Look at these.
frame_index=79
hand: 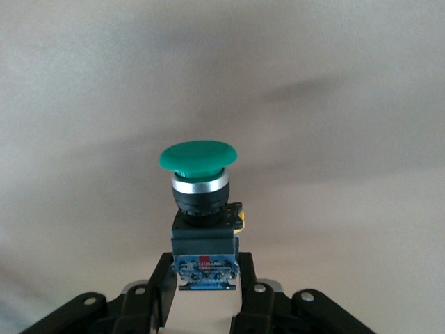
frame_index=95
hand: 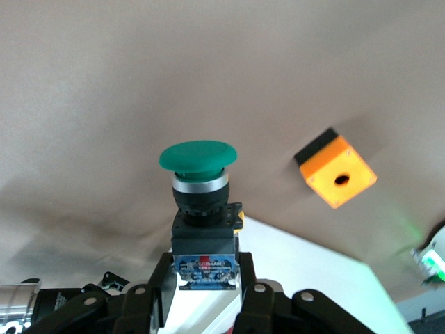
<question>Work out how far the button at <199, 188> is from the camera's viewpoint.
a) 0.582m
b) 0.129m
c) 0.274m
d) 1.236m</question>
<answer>b</answer>
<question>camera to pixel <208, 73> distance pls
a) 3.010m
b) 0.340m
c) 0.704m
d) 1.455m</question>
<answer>b</answer>
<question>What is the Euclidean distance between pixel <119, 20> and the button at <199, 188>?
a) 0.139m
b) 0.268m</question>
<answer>b</answer>
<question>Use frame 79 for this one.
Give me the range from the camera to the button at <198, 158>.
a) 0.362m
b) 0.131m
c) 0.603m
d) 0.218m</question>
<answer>b</answer>
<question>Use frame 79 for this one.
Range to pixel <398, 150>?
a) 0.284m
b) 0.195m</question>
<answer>b</answer>
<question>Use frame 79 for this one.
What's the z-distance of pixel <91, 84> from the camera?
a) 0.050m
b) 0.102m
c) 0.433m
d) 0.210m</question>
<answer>d</answer>
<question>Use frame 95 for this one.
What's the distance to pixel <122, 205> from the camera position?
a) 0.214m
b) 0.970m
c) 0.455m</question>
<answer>c</answer>
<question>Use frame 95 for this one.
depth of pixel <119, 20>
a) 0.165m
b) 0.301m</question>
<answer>b</answer>
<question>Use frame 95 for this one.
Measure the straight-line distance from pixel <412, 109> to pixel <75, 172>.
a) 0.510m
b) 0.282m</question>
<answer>a</answer>
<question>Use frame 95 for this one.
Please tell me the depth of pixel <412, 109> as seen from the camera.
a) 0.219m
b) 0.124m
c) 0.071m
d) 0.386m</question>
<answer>d</answer>
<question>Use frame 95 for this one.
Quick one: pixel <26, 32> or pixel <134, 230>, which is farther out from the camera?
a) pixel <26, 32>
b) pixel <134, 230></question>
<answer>b</answer>
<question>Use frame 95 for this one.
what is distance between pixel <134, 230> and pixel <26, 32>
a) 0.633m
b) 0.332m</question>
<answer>b</answer>
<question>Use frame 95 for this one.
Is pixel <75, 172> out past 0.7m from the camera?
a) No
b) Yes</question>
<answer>a</answer>
